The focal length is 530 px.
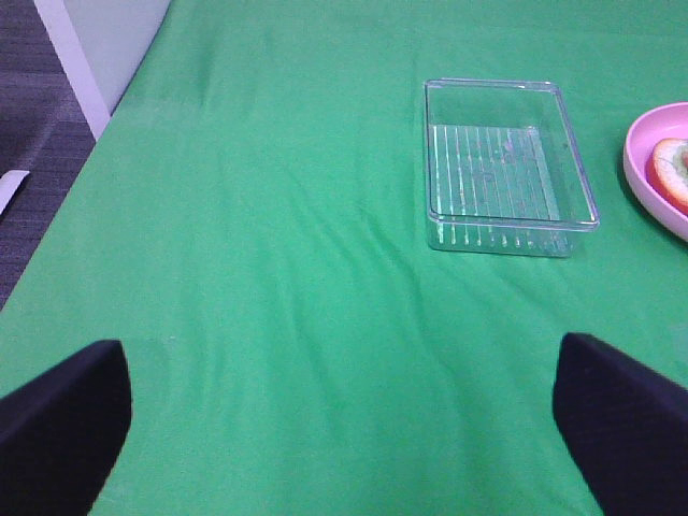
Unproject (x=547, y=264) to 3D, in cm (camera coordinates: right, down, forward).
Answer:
(17.3, 2.6, 44.9)

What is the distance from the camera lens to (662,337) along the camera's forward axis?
40.7 centimetres

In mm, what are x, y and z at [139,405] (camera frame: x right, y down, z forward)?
(-140, 118, 370)

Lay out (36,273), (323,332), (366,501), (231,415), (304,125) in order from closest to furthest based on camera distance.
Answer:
1. (366,501)
2. (231,415)
3. (323,332)
4. (36,273)
5. (304,125)

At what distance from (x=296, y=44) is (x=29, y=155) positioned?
1.225 meters

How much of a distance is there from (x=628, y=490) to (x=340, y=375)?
0.978ft

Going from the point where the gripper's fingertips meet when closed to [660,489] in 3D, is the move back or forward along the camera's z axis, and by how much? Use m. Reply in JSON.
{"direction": "back", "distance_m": 0.035}

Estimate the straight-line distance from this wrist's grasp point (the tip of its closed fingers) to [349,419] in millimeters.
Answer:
260

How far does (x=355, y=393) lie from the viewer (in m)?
0.375

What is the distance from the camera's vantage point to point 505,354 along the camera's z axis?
396 millimetres

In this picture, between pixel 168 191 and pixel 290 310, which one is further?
pixel 168 191

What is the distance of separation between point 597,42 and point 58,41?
0.616m

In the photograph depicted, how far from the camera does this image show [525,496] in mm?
334

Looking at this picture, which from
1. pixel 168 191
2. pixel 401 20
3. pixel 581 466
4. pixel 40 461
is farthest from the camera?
pixel 401 20

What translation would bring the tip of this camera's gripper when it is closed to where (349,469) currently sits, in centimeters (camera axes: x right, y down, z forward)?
(0.5, 11.9, 22.3)

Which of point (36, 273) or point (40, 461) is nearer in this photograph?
point (40, 461)

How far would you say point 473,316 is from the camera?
1.363ft

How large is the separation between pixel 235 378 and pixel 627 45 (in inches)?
24.46

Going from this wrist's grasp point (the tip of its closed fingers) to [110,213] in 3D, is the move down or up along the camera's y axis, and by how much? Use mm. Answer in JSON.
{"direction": "up", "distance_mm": 51}

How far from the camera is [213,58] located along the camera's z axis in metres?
0.648

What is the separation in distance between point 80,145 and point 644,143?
151.1 cm

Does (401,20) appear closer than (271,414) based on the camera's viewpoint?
No

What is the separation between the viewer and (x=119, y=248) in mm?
457

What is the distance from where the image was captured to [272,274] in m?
0.440

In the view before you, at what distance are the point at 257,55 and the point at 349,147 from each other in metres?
0.204

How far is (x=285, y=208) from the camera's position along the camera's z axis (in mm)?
489

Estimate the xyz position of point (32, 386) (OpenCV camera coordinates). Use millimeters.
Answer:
(-54, 27, 94)
